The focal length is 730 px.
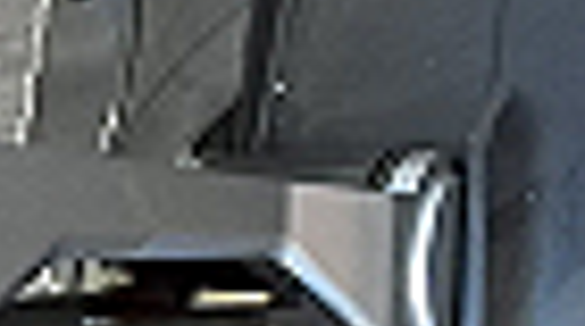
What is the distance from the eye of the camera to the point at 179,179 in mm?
249

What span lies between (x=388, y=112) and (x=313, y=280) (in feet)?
0.725

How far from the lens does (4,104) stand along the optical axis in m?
1.080

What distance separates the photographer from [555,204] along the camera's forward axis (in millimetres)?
413

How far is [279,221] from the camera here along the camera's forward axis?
29.5 centimetres

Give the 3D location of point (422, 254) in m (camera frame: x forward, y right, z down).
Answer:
(0.361, 0.065, 0.046)

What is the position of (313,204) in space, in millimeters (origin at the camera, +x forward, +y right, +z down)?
(312, 9, 18)

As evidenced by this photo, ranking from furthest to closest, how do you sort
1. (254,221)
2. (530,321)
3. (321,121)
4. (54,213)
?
(321,121) → (530,321) → (254,221) → (54,213)

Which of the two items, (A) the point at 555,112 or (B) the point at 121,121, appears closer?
(A) the point at 555,112

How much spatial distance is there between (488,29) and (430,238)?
188mm

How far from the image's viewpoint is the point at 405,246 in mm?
361

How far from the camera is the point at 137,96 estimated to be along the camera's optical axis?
1.964 ft

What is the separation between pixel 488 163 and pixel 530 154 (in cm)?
2.5

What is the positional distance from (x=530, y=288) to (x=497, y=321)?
28mm

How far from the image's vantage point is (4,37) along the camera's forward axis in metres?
1.091

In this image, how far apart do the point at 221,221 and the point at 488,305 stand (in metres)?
0.218

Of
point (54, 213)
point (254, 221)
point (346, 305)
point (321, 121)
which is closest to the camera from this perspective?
point (54, 213)

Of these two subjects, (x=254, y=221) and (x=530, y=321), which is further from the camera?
(x=530, y=321)

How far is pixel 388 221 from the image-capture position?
355mm

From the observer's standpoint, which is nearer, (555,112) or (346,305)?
(346,305)

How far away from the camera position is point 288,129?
21.47 inches

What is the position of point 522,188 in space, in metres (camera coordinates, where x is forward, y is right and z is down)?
(0.425, 0.136, 0.015)

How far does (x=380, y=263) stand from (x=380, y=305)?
0.020m
